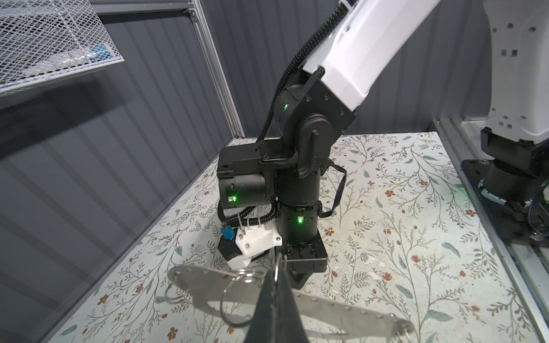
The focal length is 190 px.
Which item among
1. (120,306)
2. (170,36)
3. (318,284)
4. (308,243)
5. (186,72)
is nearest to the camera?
(308,243)

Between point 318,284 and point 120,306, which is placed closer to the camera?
point 318,284

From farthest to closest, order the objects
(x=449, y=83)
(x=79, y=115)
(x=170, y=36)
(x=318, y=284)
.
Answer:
(x=170, y=36), (x=449, y=83), (x=79, y=115), (x=318, y=284)

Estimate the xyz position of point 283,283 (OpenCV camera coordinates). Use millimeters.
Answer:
(4, 45, 82)

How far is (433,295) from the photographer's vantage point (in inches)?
10.74

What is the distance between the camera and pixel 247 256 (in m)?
0.266

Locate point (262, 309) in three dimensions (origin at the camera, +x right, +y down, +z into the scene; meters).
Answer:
(-0.005, 0.046, 0.069)

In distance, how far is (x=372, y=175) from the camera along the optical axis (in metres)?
0.478

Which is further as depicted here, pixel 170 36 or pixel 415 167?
pixel 170 36

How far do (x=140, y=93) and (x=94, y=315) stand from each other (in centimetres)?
47.5

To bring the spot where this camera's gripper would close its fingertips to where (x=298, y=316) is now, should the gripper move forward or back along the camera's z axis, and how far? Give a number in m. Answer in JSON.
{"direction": "back", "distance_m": 0.028}

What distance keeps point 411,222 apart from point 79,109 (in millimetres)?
705

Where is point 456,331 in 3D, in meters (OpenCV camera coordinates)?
(0.227, 0.187, 0.241)

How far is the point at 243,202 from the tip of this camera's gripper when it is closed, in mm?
133

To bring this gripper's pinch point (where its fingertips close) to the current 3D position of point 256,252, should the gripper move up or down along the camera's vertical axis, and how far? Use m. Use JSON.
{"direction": "down", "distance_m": 0.053}

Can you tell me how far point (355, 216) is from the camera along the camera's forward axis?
0.402 meters

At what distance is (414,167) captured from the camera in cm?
46.5

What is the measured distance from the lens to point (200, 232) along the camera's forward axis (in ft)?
1.531

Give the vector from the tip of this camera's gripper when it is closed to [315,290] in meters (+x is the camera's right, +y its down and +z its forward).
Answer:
(0.067, 0.130, 0.219)

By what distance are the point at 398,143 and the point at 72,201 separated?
804 millimetres

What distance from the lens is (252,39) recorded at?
64.6 centimetres

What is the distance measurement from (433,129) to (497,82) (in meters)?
0.379

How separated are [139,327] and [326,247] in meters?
0.352

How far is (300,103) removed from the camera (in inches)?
6.82

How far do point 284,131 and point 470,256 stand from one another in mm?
353

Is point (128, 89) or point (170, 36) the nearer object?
point (128, 89)

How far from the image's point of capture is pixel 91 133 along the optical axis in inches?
16.85
